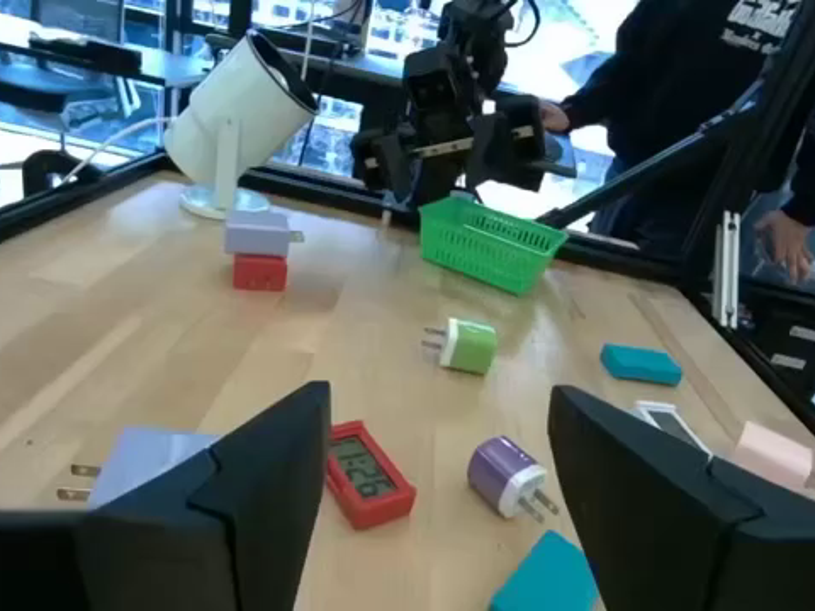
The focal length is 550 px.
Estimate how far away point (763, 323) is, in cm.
74.1
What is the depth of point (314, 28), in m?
1.237
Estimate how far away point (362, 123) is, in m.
1.092
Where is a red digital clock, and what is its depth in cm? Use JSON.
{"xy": [372, 491], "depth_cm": 28.8}
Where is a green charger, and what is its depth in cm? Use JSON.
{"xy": [467, 348], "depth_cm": 42.6}
